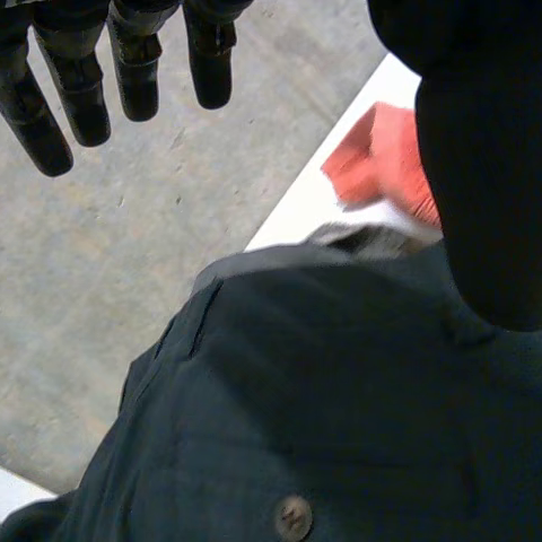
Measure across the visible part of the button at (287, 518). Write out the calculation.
True size ≈ 1.5 cm
Opposite edges: (273, 518), (312, 518)
Size in pixels = 312 - 273 = 39 px
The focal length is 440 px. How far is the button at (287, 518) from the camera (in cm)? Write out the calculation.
Depth = focal length * true size / size in pixels = 440 * 1.5 / 39 = 16.9 cm
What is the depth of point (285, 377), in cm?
19.8
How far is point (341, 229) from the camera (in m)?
0.258
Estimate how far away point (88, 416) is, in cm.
51.8
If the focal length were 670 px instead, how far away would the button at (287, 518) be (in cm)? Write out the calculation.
Depth = focal length * true size / size in pixels = 670 * 1.5 / 39 = 25.8 cm
